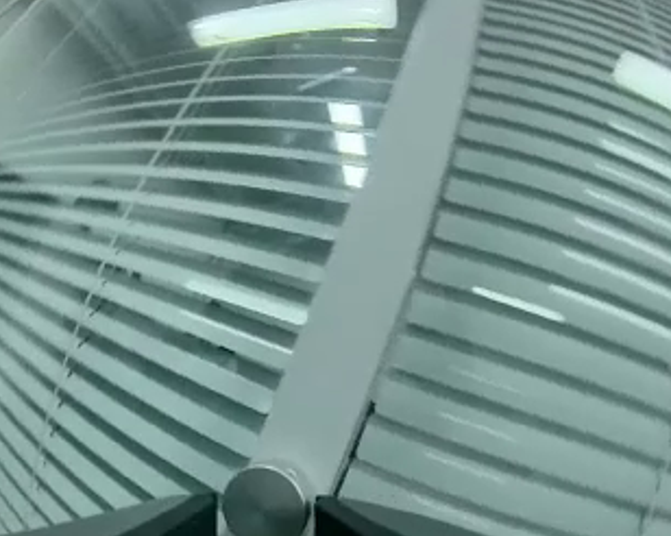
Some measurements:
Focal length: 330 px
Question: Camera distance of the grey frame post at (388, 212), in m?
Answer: ~0.130 metres

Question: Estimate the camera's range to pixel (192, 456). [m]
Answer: ~0.137 metres

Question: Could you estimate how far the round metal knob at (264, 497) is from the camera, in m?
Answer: ~0.094 metres

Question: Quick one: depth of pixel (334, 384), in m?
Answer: ~0.108 metres

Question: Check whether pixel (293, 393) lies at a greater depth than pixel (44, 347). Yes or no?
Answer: no

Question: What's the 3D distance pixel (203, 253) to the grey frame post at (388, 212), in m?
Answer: ~0.109 metres

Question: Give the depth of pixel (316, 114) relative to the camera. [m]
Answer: ~0.206 metres

